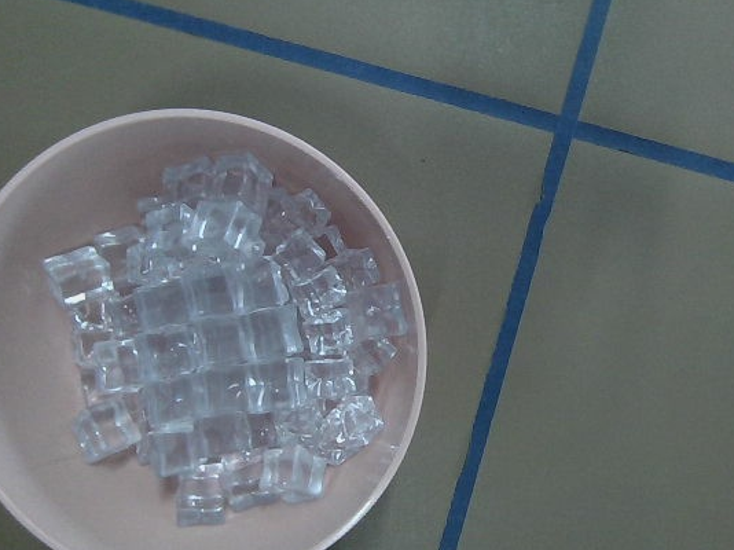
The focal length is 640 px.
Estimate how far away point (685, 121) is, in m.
0.35
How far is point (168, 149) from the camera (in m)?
0.29
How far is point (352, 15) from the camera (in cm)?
35.1
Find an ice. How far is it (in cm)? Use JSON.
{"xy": [107, 431], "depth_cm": 31.7}
